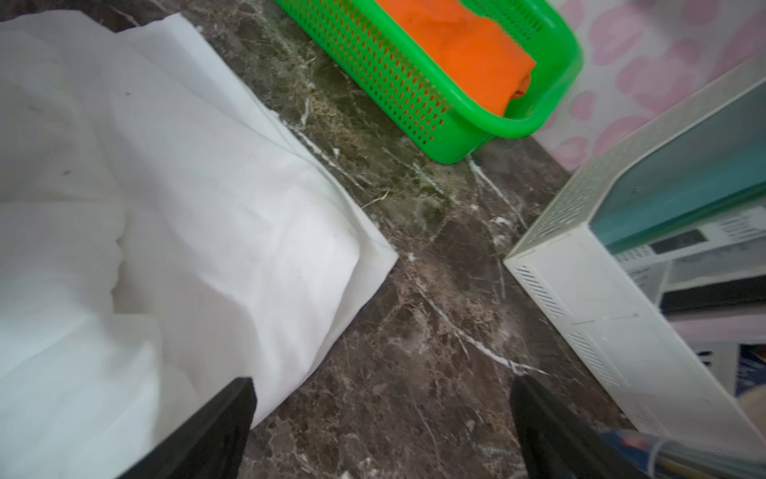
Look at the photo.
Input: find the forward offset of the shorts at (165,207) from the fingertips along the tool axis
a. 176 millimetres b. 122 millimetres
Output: b
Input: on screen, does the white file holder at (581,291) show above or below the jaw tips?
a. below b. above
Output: b
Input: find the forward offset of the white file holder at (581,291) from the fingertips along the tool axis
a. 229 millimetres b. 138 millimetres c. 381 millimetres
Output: b
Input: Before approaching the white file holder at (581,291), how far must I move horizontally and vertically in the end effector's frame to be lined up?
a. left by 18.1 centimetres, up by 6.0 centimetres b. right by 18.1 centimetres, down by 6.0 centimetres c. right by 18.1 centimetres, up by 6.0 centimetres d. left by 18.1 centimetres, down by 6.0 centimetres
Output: b
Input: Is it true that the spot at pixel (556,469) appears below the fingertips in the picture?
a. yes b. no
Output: a
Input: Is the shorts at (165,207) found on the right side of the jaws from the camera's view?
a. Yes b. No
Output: b
